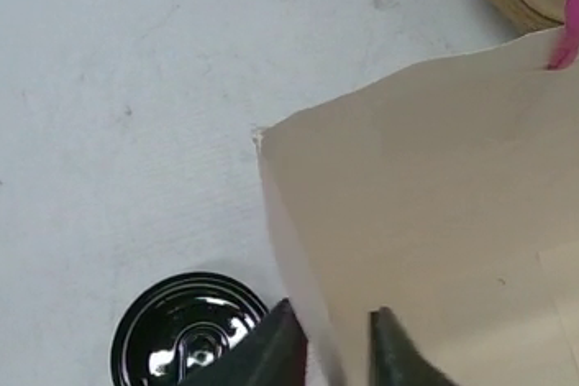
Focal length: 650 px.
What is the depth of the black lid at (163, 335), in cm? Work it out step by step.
Real size ~ 8.1 cm
Endpoints: (112, 366), (245, 287)
Size in pixels = sqrt((245 - 112)**2 + (366 - 287)**2) = 155 px
Distance from the camera = focal length * real size / size in pixels = 650 * 8.1 / 155 = 34.0 cm
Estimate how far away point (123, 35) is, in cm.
45.6
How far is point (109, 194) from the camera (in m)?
0.423
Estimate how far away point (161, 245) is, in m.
0.412
